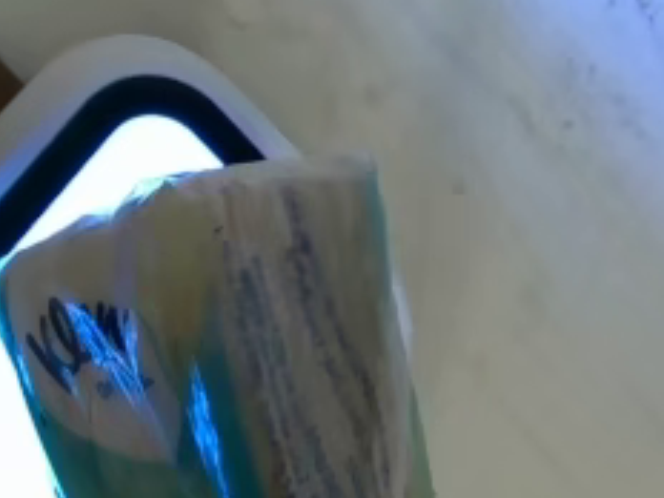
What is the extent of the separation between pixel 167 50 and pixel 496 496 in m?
0.175

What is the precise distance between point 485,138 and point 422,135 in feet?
0.042

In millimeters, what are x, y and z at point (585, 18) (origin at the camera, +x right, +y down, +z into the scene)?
(45, -41, 168)

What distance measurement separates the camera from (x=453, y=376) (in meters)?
0.238

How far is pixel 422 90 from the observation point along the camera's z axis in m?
0.185

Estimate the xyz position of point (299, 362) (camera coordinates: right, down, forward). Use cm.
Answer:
(-0.3, 1.0, 8.1)

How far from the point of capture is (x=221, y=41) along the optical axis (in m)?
0.196

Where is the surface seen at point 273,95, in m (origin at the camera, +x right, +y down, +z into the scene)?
(-0.013, -0.032, 0.199)

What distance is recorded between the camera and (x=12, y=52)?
22.3 centimetres

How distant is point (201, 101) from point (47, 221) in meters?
0.034

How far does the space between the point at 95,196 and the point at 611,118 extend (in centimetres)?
9.7

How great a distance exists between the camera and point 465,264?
0.692 ft

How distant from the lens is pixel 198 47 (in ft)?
0.654

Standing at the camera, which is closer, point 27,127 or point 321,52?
point 27,127

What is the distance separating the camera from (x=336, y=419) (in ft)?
0.272

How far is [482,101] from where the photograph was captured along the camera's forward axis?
0.183 metres

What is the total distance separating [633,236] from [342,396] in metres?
0.124

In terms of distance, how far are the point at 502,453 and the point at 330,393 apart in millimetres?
183

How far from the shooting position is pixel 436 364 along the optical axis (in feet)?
0.781
